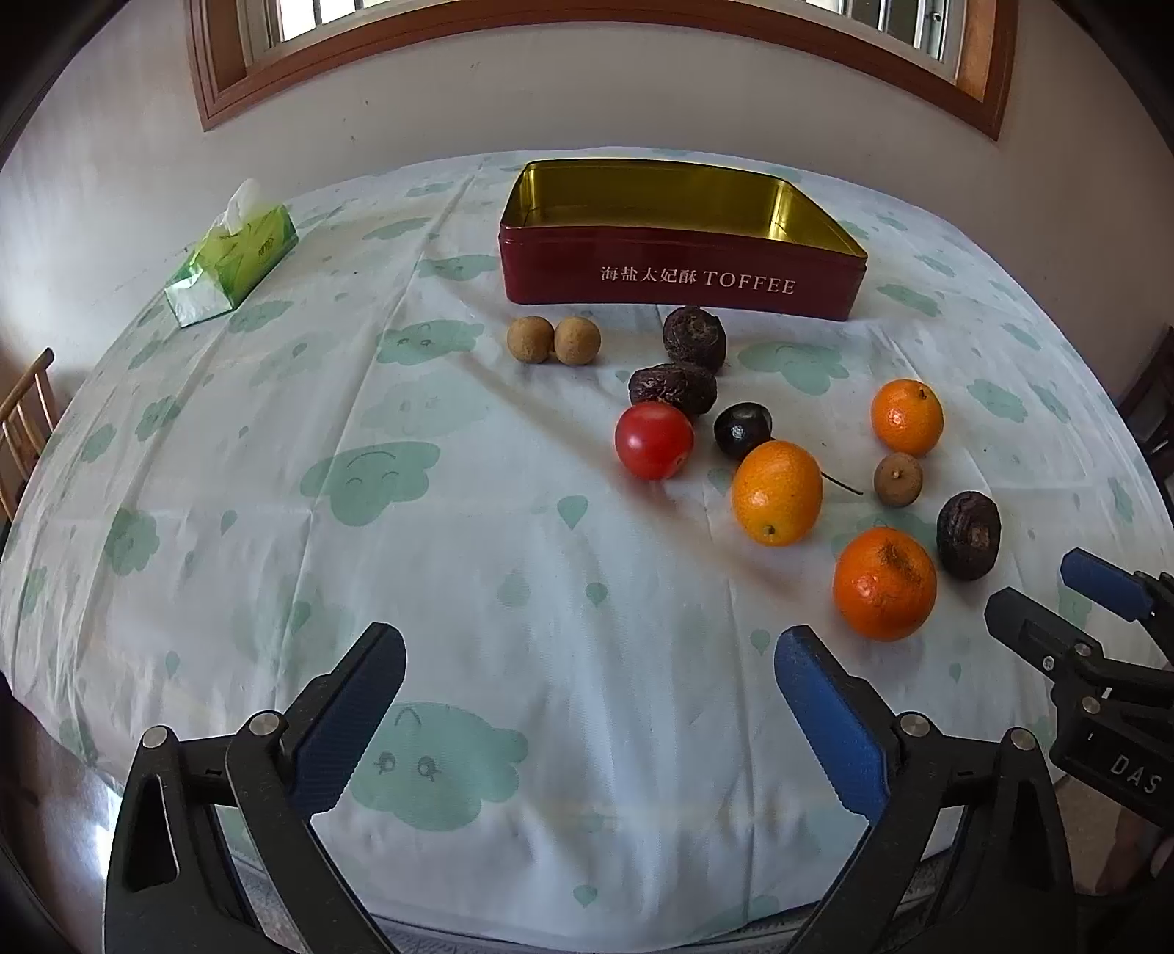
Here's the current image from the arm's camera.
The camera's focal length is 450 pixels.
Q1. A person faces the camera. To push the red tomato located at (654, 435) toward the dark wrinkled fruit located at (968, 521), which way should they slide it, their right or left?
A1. left

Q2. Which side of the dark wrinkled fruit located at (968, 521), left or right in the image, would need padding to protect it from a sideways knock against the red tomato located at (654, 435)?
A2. left

